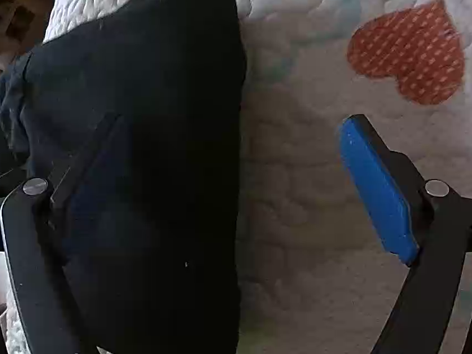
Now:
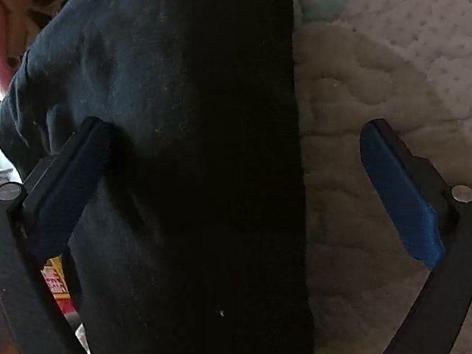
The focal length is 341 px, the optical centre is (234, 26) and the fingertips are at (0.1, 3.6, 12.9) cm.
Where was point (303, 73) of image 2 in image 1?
[247, 116]
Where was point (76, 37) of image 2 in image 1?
[80, 58]
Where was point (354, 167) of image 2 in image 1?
[277, 186]
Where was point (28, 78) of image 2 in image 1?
[25, 81]
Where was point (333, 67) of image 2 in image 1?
[269, 116]
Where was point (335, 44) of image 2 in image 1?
[273, 100]
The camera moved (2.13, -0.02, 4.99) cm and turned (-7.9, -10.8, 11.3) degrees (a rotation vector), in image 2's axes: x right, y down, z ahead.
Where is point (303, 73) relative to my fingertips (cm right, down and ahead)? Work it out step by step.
Same point in image 1: (247, 116)
Lens distortion: small
Without the rotation = (247, 116) rotated by (7.9, 10.8, -11.3) degrees = (324, 59)
Parallax in x = 324 - 303 = 21 px
Pixels from centre = 324 - 234 = 90 px
Depth = (focal length * move right - pixels from centre * move ahead) / parallax = (341 * 2.13 - 90 * 4.99) / 21 = (726.33 - 449.1) / 21 = 277.23 / 21 = 13.2 cm
Right of the camera = (x - centre x) * depth / focal length = (303 - 234) * 13.2 / 341 = 2.7 cm
Down from the camera = (y - centre y) * depth / focal length = (73 - 26) * 13.2 / 341 = 1.8 cm
Offset = (right, down, depth) - fingertips = (2.7, 1.8, 13.2) - (0.1, 3.6, 12.9) = (2.6, -1.8, 0.3) cm
Between the fingers? maybe
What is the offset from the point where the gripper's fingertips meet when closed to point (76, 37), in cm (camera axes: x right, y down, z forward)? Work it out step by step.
Same point in image 1: (80, 58)
Lens distortion: large, but it mostly cancels out here
Without the rotation = (80, 58) rotated by (7.9, 10.8, -11.3) degrees = (157, 32)
Parallax in x = 157 - 76 = 81 px
Pixels from centre = 157 - 234 = -77 px
Depth = (focal length * move right - pixels from centre * move ahead) / parallax = (341 * 2.13 - (-77) * 4.99) / 81 = (726.33 - (-384.23)) / 81 = 1110.56 / 81 = 13.7 cm
Right of the camera ≈ -6.8 cm
Down from the camera ≈ 0.5 cm
Offset = (right, down, depth) - fingertips = (-6.8, 0.5, 13.7) - (0.1, 3.6, 12.9) = (-6.9, -3.1, 0.8) cm
Between the fingers? no
